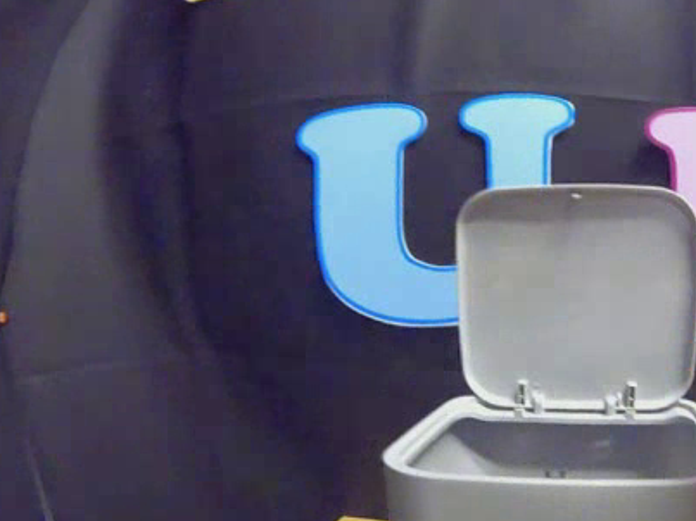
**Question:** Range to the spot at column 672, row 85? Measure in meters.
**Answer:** Its depth is about 0.544 m.

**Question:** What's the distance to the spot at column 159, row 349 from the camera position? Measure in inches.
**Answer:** Maybe 32.7 in.

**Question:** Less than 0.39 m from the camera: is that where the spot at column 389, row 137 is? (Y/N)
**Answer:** N

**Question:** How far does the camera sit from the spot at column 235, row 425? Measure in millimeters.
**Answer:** Depth: 808 mm.

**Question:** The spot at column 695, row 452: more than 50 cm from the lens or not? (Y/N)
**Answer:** N

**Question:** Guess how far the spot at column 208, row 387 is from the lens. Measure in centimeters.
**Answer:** That's 81.8 cm.

